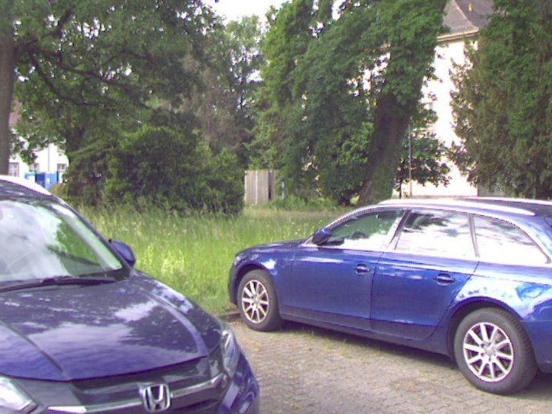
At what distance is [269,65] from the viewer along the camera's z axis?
1193 inches

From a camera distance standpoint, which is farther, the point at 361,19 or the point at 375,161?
the point at 375,161

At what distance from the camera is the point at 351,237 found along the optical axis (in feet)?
25.4

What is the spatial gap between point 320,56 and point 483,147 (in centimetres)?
1933

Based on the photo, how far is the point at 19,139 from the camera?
43858 millimetres

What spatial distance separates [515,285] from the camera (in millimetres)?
6045

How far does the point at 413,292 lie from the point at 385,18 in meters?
15.9

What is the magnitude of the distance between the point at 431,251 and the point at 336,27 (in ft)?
56.7

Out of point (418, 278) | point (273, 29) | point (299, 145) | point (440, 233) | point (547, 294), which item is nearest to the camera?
point (547, 294)

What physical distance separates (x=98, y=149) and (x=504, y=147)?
22351mm

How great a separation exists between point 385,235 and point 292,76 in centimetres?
2412

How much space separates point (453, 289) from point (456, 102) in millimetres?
40491

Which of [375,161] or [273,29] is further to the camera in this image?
[273,29]

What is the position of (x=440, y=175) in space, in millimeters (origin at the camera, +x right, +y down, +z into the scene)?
(9960, -1899, 48397)

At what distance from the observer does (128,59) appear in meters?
25.3

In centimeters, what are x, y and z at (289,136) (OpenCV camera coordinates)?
(43, -235, 2647)

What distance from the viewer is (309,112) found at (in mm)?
26153

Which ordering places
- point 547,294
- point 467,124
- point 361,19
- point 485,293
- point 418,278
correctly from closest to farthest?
point 547,294
point 485,293
point 418,278
point 361,19
point 467,124

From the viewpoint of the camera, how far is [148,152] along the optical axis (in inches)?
1138

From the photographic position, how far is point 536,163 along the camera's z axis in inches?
1586

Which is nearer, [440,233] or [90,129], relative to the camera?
[440,233]

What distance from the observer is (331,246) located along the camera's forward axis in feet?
24.6

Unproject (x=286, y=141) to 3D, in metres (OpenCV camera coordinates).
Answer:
(0.29, -2.14, 25.81)
